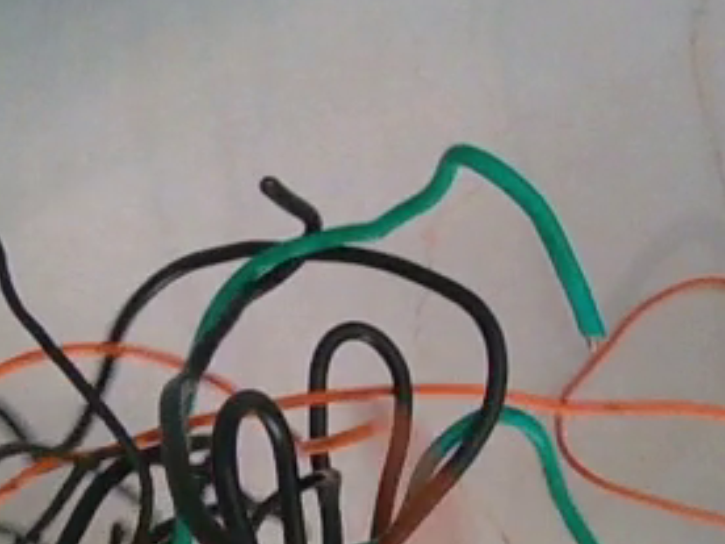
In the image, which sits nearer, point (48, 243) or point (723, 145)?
point (48, 243)

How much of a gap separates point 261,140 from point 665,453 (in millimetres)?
132

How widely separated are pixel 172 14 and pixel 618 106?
0.13 m

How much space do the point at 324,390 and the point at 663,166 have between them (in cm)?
13.3

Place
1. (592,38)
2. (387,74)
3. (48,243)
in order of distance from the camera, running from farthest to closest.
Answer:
(592,38)
(387,74)
(48,243)

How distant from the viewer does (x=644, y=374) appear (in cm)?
27.6

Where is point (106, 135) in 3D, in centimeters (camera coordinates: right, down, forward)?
(-5.7, -3.0, 23.0)

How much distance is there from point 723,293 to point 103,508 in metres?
0.19

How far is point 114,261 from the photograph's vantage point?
22.2 centimetres

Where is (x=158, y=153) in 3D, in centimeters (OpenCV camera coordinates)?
(-4.6, -2.6, 23.4)

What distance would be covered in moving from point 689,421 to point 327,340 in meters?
0.11

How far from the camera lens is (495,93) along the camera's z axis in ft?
0.93

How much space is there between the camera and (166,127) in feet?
0.78

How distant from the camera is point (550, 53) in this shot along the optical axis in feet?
0.97

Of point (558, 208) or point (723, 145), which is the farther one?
point (723, 145)

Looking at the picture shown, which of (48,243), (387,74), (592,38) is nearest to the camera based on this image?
(48,243)

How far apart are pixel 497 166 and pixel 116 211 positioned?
0.10 metres

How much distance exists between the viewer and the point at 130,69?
0.24 metres

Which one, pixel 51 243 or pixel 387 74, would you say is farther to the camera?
pixel 387 74

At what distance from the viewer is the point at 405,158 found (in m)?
0.26

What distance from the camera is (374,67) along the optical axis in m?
0.27

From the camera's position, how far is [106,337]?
0.21 meters

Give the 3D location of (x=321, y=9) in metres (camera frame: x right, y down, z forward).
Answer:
(-0.010, -0.065, 0.267)
